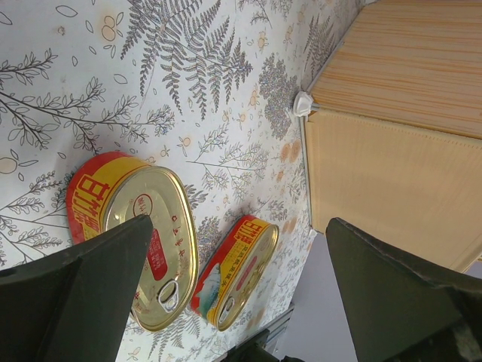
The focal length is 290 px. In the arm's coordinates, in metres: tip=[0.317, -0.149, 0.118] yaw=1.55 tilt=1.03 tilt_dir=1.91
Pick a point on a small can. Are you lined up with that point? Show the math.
Small can: pixel (231, 274)
Where the gripper would land if lowered vertically: (145, 183)
Error right in the picture ≈ 0.090 m
Error up in the picture ≈ -0.173 m
Picture right, in the arm's axes = (cos(yaw), sin(yaw)) = (cos(1.55), sin(1.55)) = (0.021, 1.000)
Picture up, in the arm's axes = (-sin(yaw), cos(yaw)) = (-1.000, 0.021)
Move = error right × picture right + error up × picture up = 0.090 × (0.021, 1.000) + (-0.173) × (-1.000, 0.021) = (0.175, 0.086) m
New position = tip + move = (0.317, -0.149) + (0.175, 0.086) = (0.492, -0.063) m
Distance to move = √(0.175² + 0.086²) = 0.195 m
Lined up (within 0.02 m)? 0.195 ≥ 0.02, so no
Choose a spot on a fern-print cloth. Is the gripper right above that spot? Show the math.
Fern-print cloth: pixel (181, 84)
Where the gripper would land if lowered vertically: (145, 183)
Error right in the picture ≈ 0.080 m
Error up in the picture ≈ 0.037 m
Picture right, in the arm's axes = (cos(yaw), sin(yaw)) = (cos(1.55), sin(1.55)) = (0.021, 1.000)
Picture up, in the arm's axes = (-sin(yaw), cos(yaw)) = (-1.000, 0.021)
Move = error right × picture right + error up × picture up = 0.080 × (0.021, 1.000) + 0.037 × (-1.000, 0.021) = (-0.035, 0.081) m
New position = tip + move = (0.317, -0.149) + (-0.035, 0.081) = (0.282, -0.068) m
Distance to move = √((-0.035)² + 0.081²) = 0.088 m
Lined up (within 0.02 m)? 0.088 ≥ 0.02, so no
